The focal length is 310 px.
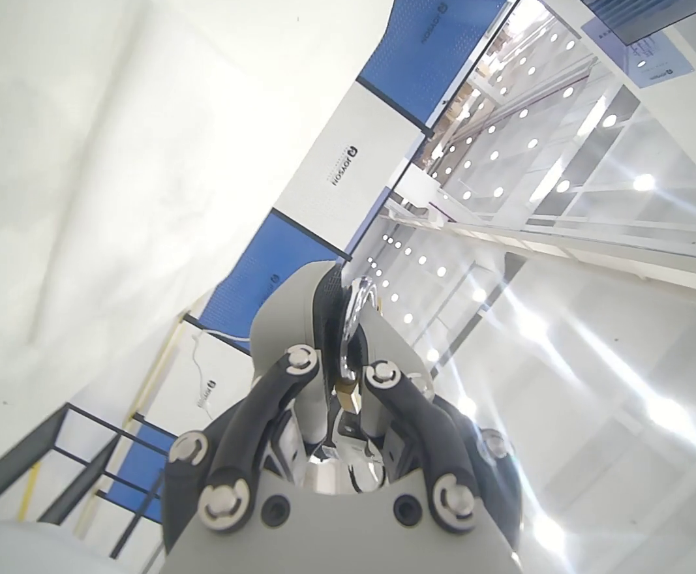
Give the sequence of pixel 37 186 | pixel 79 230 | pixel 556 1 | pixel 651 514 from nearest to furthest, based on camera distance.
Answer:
pixel 37 186 → pixel 79 230 → pixel 556 1 → pixel 651 514

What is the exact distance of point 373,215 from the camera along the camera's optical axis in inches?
121.59

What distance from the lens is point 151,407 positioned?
3946 millimetres

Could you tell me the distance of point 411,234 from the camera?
36.034 feet

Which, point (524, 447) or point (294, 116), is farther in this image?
point (524, 447)

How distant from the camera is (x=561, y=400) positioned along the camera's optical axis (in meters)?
5.362

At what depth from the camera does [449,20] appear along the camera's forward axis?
8.513ft

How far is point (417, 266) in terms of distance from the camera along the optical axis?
10460 millimetres

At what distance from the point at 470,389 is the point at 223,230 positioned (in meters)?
7.764

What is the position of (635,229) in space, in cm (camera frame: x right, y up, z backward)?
(487.5, 98.3, -501.8)

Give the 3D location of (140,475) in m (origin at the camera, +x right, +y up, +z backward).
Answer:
(-2.949, -2.677, -4.212)

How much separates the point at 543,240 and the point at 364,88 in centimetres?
554.1

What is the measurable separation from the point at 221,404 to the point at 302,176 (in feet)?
9.239

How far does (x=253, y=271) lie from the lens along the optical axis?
3.178 metres

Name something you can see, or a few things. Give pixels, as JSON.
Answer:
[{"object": "silver shackle", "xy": [355, 316]}]

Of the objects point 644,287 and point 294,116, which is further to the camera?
point 644,287

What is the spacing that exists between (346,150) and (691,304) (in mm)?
5601

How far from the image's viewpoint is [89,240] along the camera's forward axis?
0.568 feet
